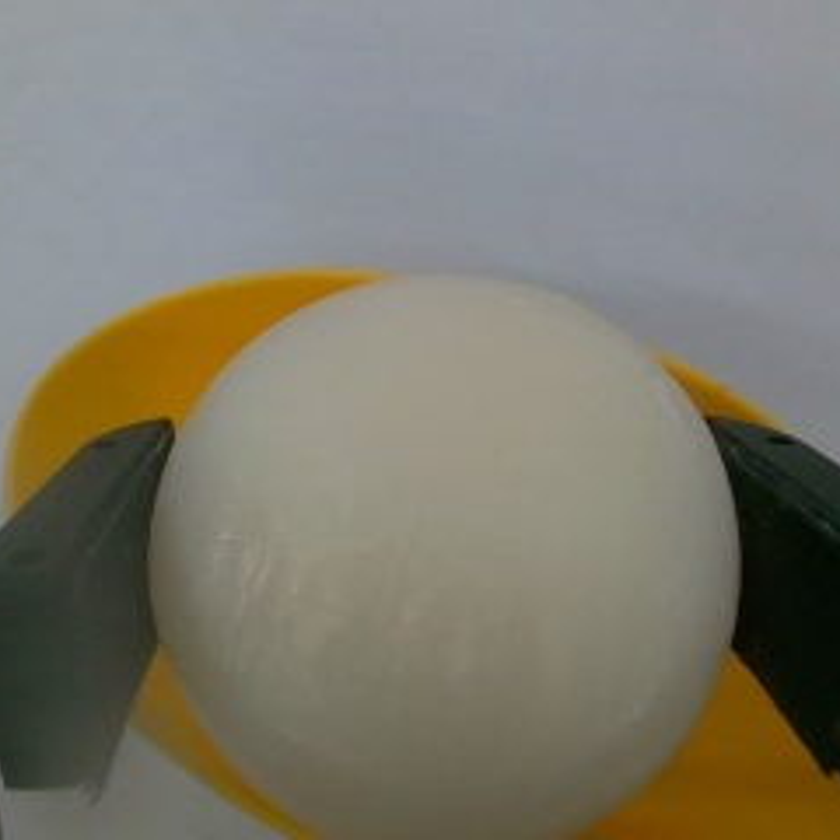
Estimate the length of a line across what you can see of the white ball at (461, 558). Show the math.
Actual span ≈ 6.2 cm
Edge pixels: (152, 558), (736, 558)
Span in the image = 736 - 152 = 584 px
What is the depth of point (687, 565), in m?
0.077
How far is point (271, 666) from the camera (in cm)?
7.3
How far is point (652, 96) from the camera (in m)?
0.186
